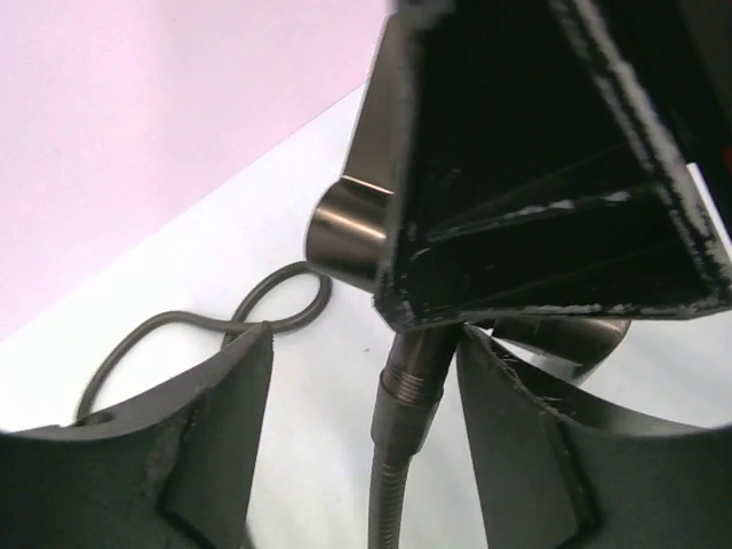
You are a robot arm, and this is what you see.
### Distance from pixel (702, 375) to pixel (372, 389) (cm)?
24.4

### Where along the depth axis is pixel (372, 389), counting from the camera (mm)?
393

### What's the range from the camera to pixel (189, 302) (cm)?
56.9

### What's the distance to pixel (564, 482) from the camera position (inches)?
2.6

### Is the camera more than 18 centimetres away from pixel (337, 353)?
Yes

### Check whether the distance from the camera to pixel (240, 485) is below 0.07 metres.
No

